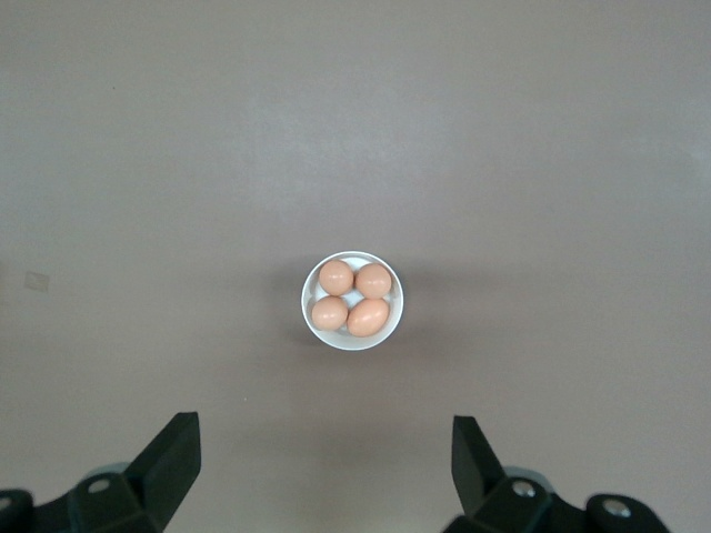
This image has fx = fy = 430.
wrist image vertical delta from the gripper's centerline to the light-brown egg at <337, 274> (mm)	up 13
the white bowl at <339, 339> distance (gripper tips) (mm)	359
forward reach from the jaw tips to the light-brown egg at <337, 274> (mm)	337
